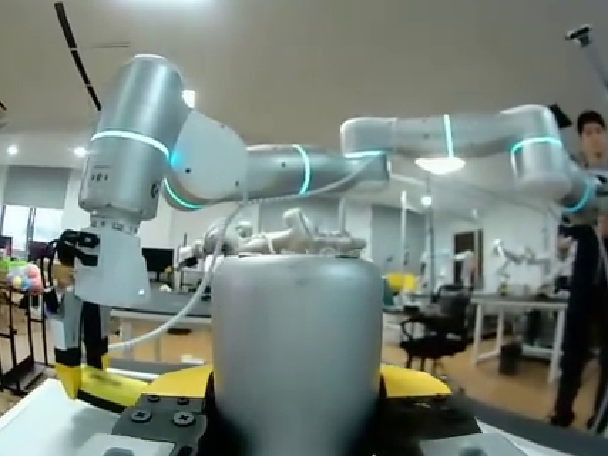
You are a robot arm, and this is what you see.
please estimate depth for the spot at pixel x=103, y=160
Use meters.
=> It's 0.25 m away.
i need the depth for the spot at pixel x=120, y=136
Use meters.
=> Roughly 0.26 m.
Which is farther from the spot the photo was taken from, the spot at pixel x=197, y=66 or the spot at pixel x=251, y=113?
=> The more distant is the spot at pixel x=251, y=113.
